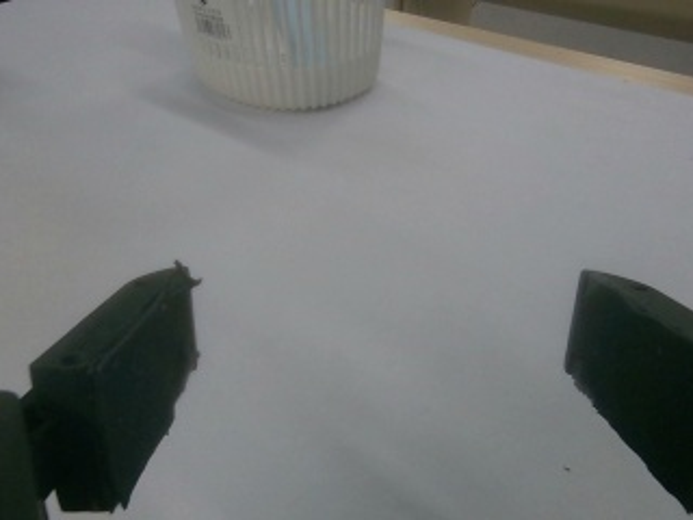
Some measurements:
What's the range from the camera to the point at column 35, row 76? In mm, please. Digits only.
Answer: 371
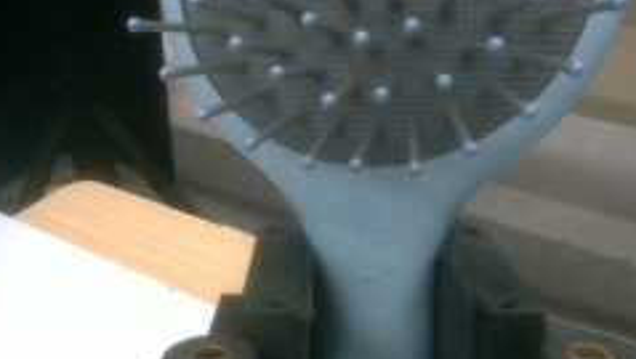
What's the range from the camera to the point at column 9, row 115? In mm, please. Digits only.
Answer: 1294
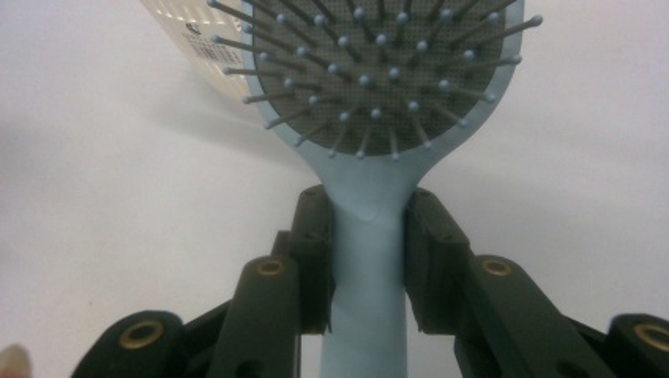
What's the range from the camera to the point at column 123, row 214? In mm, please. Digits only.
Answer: 219
